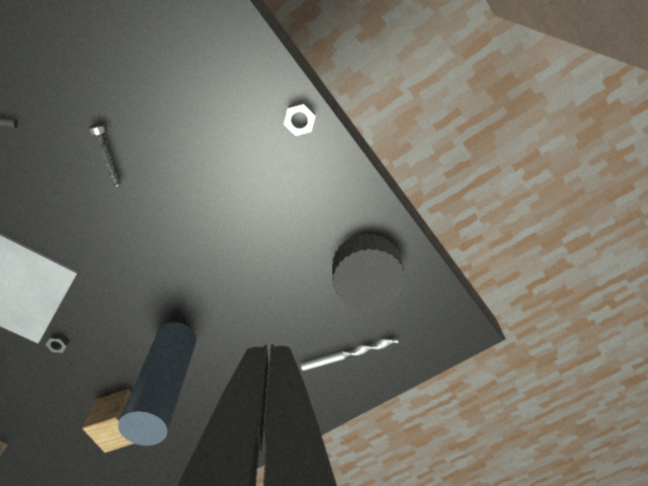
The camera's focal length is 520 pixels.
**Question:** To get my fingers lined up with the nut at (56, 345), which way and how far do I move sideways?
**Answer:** 180mm to the left

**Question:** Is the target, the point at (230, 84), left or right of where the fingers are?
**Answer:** Left

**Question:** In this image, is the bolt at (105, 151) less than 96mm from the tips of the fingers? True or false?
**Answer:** False

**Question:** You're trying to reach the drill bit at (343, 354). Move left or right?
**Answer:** Right

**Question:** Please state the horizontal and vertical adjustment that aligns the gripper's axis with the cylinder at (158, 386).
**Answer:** 86mm to the left, 158mm down

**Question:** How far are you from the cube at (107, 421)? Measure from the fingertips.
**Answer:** Approximately 325mm

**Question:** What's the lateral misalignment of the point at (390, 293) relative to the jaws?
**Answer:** 63mm to the right

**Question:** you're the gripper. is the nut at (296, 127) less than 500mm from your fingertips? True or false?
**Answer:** True

